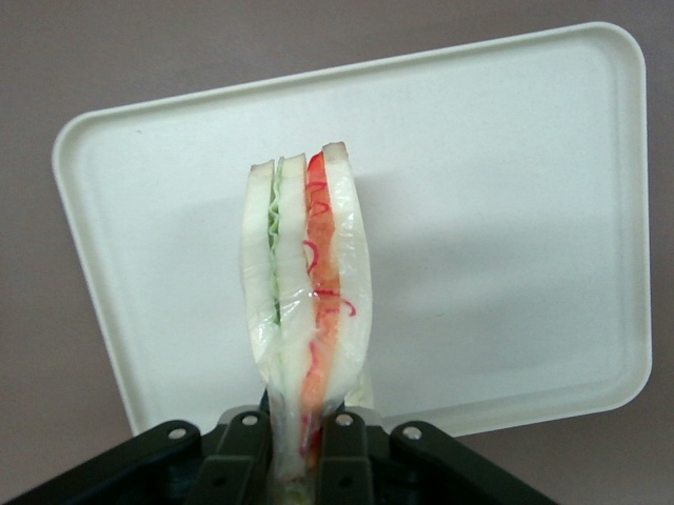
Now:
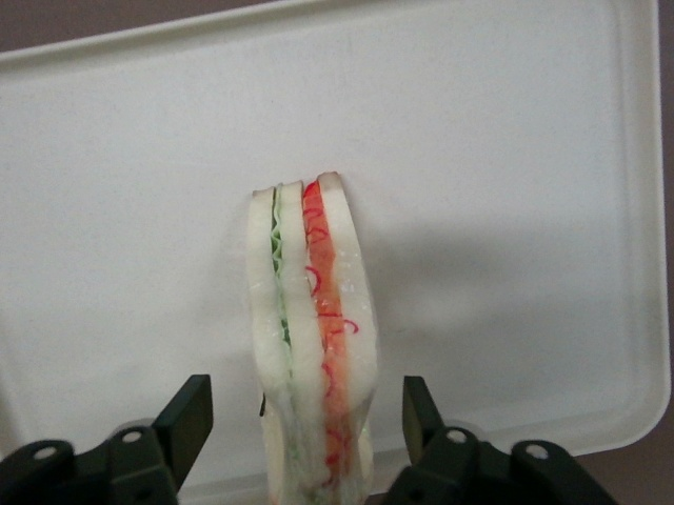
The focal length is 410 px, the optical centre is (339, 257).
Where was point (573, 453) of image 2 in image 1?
[573, 414]
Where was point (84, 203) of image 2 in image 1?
[199, 212]
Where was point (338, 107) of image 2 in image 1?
[398, 141]
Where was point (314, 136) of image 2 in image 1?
[378, 163]
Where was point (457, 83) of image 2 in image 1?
[490, 124]
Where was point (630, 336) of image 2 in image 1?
[621, 321]
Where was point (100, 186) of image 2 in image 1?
[212, 200]
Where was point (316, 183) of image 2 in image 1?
moved
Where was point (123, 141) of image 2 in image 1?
[232, 165]
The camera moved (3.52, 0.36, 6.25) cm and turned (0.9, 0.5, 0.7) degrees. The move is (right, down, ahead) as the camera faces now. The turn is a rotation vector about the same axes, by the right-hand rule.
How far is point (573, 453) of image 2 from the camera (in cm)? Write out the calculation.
Same point in image 1: (573, 414)
Lens distortion: small
Corrected for the turn = (573, 414) rotated by (-0.9, -0.5, -0.7) degrees = (572, 418)
Parallax in y = 418 − 453 = -35 px
Pixels from centre = 418 − 257 = 161 px
Depth = (focal length × move down − pixels from centre × move ahead) / parallax = (410 × 0.36 − 161 × 6.25) / (-35) = (147.6 − 1006.25) / (-35) = -858.65 / (-35) = 24.5 cm
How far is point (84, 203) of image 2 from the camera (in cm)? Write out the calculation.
Same point in image 1: (199, 212)
Lens distortion: small
Corrected for the turn = (199, 212) rotated by (-0.9, -0.5, -0.7) degrees = (195, 220)
Parallax in x = 195 − 84 = 111 px
Pixels from centre = 195 − 339 = -144 px
Depth = (focal length × move right − pixels from centre × move ahead) / parallax = (410 × 3.52 − (-144) × 6.25) / 111 = (1443.2 − (-900)) / 111 = 2343.2 / 111 = 21.1 cm
